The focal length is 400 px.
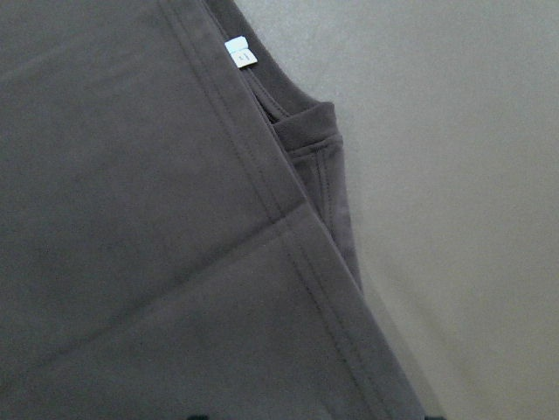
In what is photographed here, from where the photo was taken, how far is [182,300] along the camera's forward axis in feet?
0.621

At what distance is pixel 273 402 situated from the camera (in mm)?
176

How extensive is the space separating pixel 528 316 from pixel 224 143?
16.6 cm

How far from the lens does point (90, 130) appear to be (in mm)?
215

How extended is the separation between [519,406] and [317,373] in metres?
0.087

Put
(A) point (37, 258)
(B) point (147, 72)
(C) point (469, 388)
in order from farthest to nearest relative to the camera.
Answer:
(B) point (147, 72)
(A) point (37, 258)
(C) point (469, 388)

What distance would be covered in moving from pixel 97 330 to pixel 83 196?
6.7cm

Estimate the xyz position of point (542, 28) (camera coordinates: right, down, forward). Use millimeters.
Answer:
(146, -100, 223)

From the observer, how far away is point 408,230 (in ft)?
0.641

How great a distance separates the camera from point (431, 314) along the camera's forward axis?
184mm

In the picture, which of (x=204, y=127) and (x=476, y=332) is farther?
(x=204, y=127)

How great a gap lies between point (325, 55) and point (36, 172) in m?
0.166

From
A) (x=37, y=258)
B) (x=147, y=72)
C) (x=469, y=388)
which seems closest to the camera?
(x=469, y=388)

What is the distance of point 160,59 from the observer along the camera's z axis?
22.5 cm

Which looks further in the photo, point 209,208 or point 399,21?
point 399,21

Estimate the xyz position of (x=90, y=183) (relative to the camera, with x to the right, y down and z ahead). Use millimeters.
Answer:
(-98, -13, 207)

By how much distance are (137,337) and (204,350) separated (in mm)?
32

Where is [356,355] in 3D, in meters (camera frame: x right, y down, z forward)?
(0.034, 0.065, 0.180)

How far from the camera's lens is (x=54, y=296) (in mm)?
192

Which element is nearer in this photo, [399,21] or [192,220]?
[192,220]

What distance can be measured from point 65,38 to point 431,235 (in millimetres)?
229

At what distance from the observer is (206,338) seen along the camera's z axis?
184 millimetres

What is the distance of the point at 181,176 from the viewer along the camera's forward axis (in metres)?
0.206
